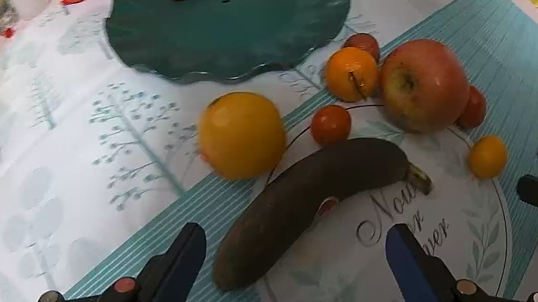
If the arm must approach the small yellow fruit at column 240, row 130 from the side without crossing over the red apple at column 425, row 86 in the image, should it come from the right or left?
left
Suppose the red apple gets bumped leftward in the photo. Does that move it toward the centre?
yes
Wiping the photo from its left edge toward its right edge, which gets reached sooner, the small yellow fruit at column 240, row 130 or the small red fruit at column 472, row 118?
the small yellow fruit
